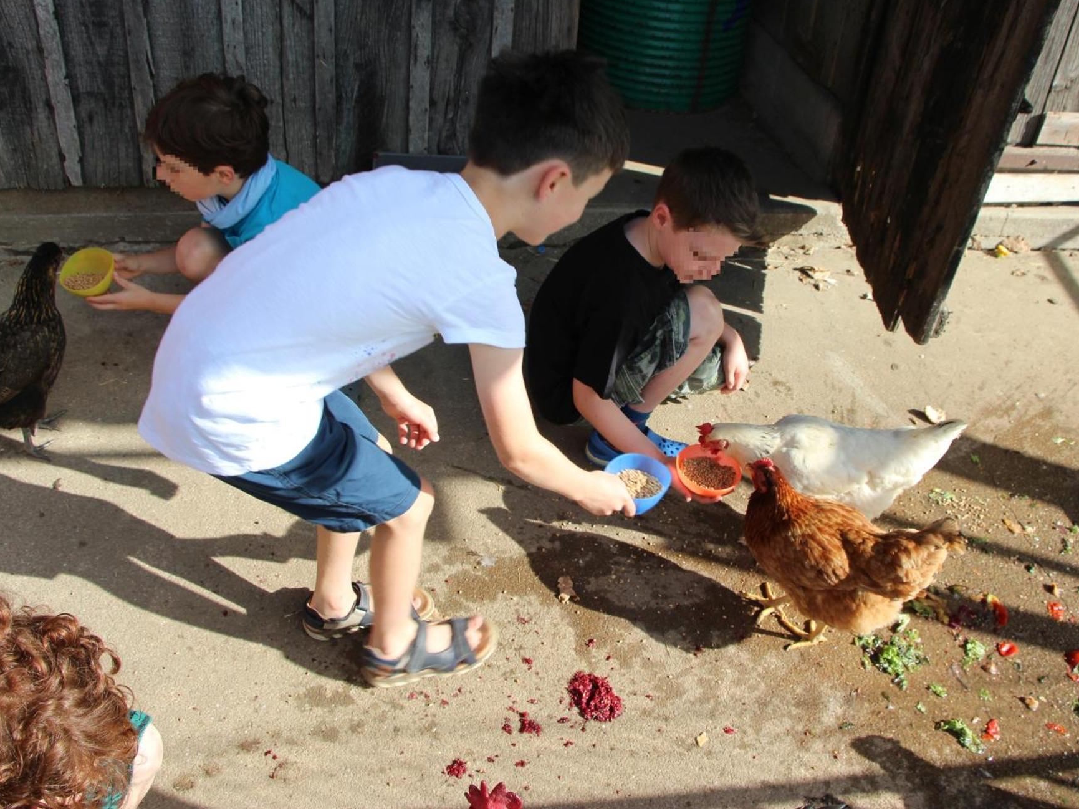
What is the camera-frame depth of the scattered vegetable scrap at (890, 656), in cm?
313.1
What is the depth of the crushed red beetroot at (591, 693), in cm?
287.1
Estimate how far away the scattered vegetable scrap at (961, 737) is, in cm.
290.6
